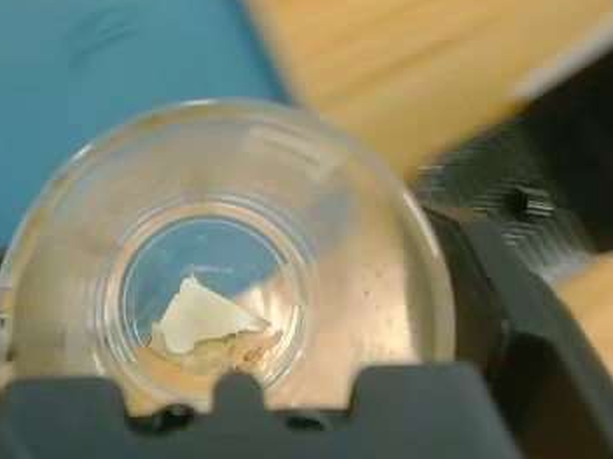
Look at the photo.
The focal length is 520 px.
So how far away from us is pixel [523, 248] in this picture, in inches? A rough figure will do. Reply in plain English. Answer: In camera coordinates, pixel [523, 248] has a depth of 11 in.
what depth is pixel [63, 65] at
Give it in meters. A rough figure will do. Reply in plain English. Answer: In this image, the depth of pixel [63, 65] is roughly 0.24 m.
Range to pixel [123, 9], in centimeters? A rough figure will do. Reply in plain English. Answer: Pixel [123, 9] is at a depth of 26 cm.
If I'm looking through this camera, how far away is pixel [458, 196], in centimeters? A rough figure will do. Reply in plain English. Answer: Measured from the camera, pixel [458, 196] is 26 cm away.
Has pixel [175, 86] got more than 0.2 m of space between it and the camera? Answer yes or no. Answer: Yes
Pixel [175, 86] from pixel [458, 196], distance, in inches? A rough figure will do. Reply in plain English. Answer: Pixel [175, 86] and pixel [458, 196] sit about 6 in from each other.
